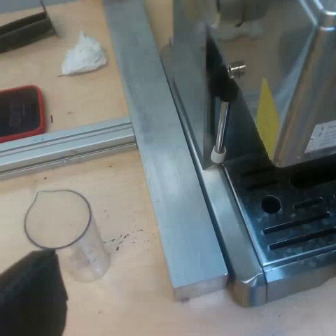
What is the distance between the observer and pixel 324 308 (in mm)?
400

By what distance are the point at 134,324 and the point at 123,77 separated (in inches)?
10.68

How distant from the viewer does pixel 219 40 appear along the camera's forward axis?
27.6 cm

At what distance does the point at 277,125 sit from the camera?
0.687 ft

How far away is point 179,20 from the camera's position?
1.271 feet

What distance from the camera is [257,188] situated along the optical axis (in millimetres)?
406

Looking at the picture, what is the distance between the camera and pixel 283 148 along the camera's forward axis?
0.699 feet

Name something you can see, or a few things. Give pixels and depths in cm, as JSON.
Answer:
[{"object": "bench", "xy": [6, 216], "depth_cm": 46.9}, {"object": "drip tray", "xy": [328, 210], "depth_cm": 39.1}, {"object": "plain yellow sticker", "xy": [267, 115], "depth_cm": 21.8}]

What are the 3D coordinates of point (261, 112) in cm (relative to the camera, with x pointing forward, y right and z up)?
(22.7, 5.0, 3.0)

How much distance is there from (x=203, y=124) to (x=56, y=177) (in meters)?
0.200

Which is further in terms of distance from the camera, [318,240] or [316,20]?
[318,240]

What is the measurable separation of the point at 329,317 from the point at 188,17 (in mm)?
301

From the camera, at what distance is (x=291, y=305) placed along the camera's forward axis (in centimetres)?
40.3

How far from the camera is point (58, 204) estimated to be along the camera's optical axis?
1.191ft

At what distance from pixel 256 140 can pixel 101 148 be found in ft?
0.600

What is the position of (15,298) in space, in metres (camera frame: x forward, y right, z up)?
(0.095, -0.033, -0.028)

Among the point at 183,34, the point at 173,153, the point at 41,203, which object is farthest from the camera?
the point at 173,153

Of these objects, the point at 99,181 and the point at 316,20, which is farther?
the point at 99,181
